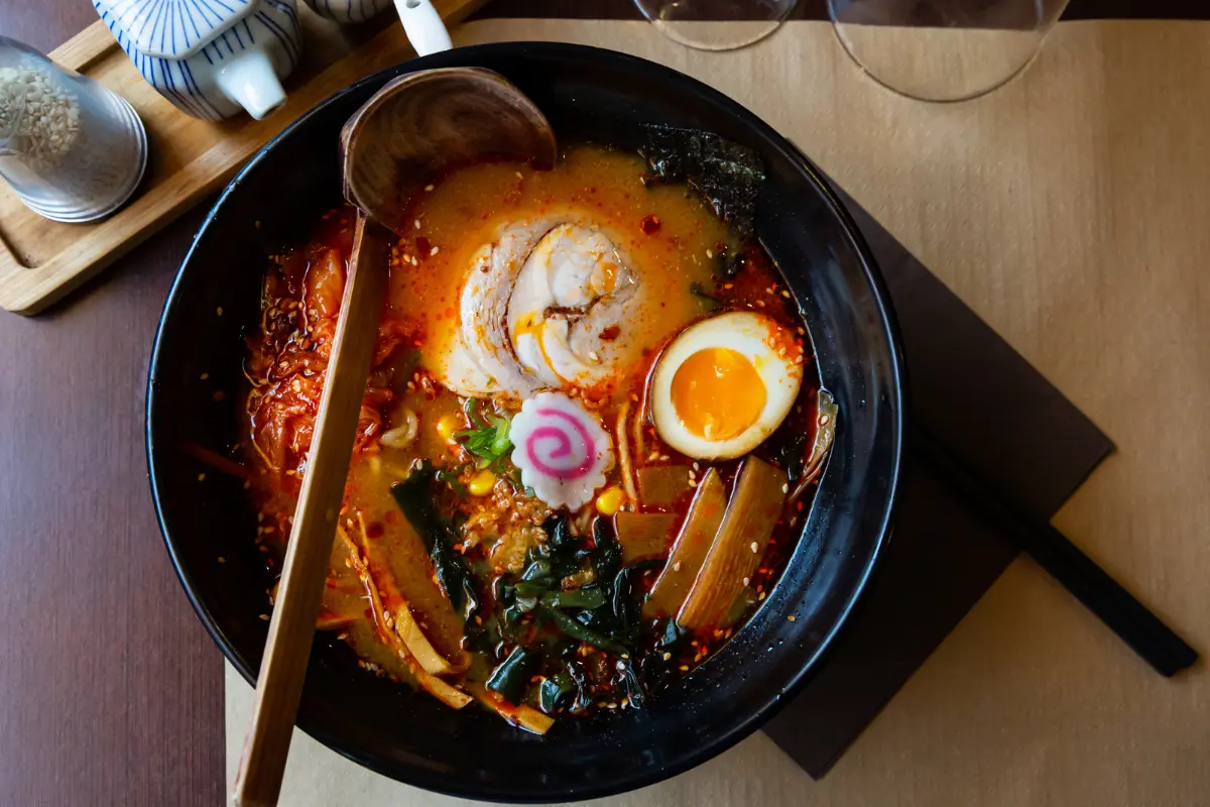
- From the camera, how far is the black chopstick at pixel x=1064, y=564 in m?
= 0.371
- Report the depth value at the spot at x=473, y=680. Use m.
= 0.366
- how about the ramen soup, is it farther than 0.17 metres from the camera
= yes
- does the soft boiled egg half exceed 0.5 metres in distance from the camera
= no
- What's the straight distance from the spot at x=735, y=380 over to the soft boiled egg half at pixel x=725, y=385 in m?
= 0.004
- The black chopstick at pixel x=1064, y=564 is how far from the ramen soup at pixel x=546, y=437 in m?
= 0.171
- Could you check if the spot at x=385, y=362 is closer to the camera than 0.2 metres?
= no
